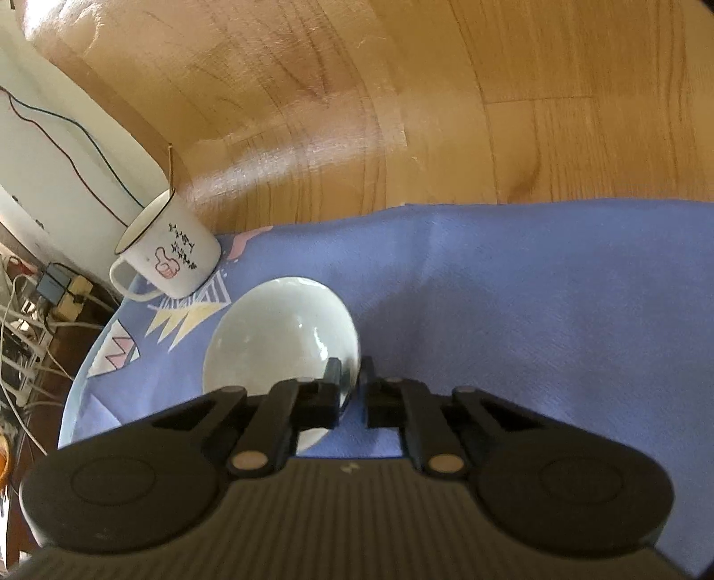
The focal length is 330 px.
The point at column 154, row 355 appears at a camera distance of 10.9 inches.
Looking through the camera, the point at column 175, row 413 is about 2.7 inches away.
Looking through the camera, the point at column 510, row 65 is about 6.9 inches away.
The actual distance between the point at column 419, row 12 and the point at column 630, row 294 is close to 8.6 inches.
